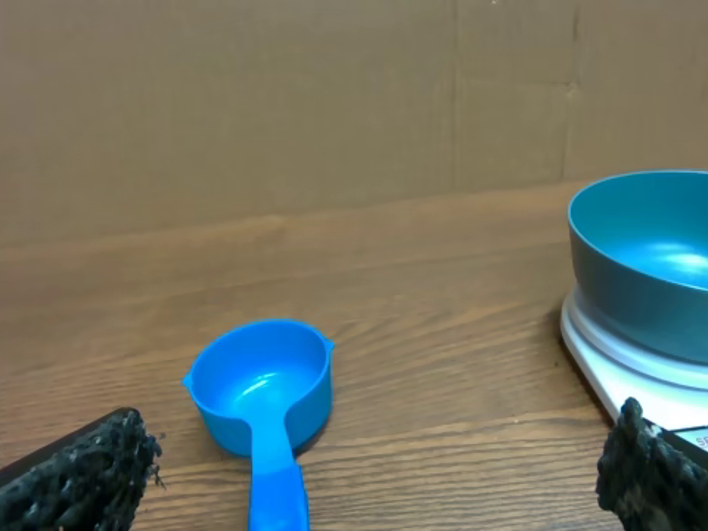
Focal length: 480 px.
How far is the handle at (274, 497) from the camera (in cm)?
21.8
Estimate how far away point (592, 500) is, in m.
0.251
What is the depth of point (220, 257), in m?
0.516
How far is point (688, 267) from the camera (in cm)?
35.5
